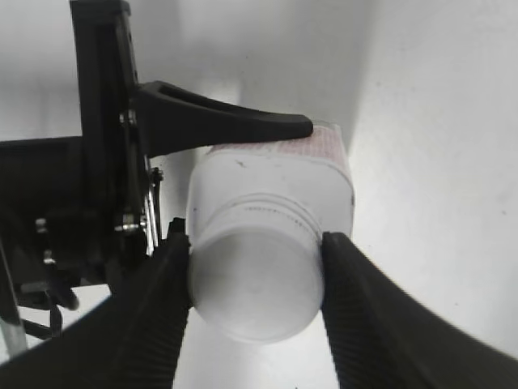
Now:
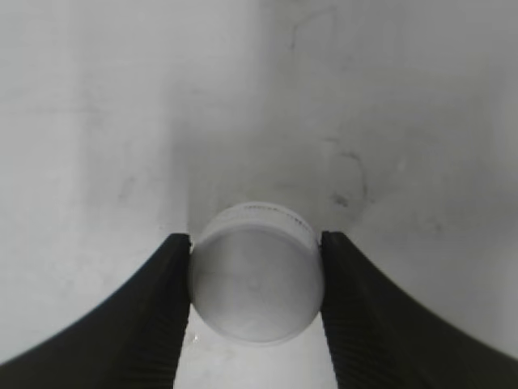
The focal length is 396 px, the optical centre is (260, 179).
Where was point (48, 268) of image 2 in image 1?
out of view
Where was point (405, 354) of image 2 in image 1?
on the gripper
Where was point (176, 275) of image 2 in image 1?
on the gripper
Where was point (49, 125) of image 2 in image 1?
out of view
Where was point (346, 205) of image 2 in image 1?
out of view
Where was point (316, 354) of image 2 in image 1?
out of view
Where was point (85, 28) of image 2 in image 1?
out of view
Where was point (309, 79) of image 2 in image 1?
out of view
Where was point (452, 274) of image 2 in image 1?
out of view
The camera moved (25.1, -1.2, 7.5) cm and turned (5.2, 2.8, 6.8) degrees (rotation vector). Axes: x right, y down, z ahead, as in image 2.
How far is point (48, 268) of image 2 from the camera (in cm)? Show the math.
Same point in image 1: out of view, so can't triangulate
Estimated depth ≈ 14.1 cm
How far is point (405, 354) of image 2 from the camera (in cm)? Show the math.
Same point in image 1: it moves with the camera, so can't triangulate
Estimated depth ≈ 6.3 cm
